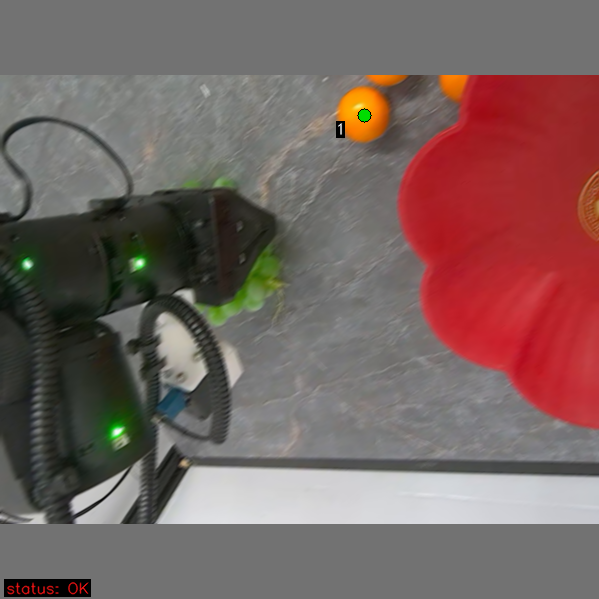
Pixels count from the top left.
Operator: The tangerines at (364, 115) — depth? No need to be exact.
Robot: ~0.28 m
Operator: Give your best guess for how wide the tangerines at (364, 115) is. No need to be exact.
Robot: ~0.03 m
